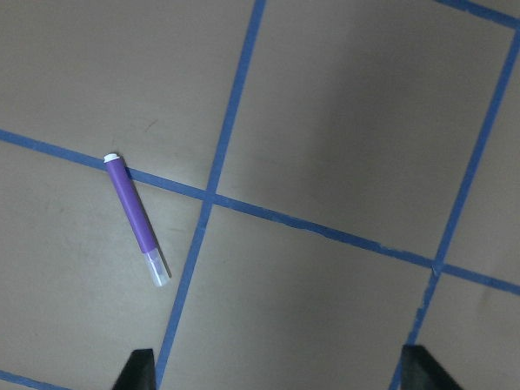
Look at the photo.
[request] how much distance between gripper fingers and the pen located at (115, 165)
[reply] 27.4cm.
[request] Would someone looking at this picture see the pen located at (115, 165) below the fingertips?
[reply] No.
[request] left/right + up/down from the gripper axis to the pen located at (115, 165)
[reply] Left: 13.5cm, up: 7.4cm.
